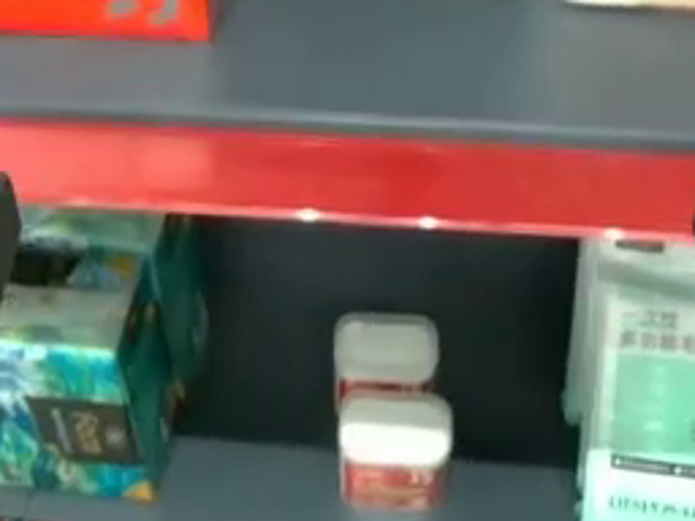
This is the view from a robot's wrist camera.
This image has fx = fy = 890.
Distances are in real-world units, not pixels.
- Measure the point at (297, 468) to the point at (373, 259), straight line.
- 22.0 cm
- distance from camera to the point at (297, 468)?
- 78.2 cm
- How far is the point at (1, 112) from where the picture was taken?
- 42.4 cm
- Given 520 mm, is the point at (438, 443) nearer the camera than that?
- No
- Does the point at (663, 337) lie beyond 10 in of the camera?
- Yes
